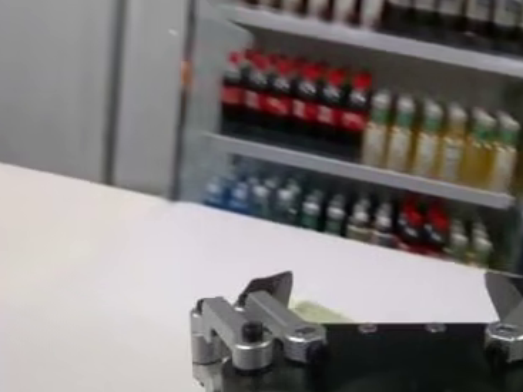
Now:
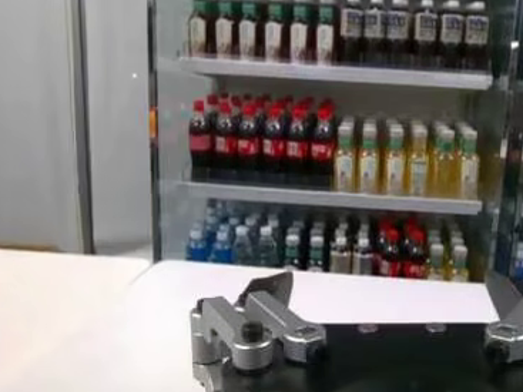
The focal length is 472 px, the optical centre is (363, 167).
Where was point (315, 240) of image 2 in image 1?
[334, 211]
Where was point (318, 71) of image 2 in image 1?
[361, 37]
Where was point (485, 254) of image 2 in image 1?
[508, 252]
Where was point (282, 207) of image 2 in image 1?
[305, 173]
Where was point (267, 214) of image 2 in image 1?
[288, 178]
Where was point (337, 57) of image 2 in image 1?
[382, 25]
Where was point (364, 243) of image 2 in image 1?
[384, 221]
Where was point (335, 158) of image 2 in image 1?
[366, 131]
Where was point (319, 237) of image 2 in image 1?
[339, 209]
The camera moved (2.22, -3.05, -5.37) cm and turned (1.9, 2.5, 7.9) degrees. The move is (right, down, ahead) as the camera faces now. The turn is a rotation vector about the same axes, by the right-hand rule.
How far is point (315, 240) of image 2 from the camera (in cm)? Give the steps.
In image 1: (334, 211)
Lens distortion: small
With the camera's turn undone = (334, 211) rotated by (-1.9, -2.5, -7.9) degrees = (321, 232)
Shift in y = 232 - 240 = -8 px, too small to triangulate
Depth by eye: about 140.1 cm
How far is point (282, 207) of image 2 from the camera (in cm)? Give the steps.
In image 1: (305, 173)
Lens distortion: small
With the camera's turn undone = (305, 173) rotated by (-1.9, -2.5, -7.9) degrees = (286, 198)
Shift in y = 198 - 207 = -9 px, too small to triangulate
Depth by eye: about 160.1 cm
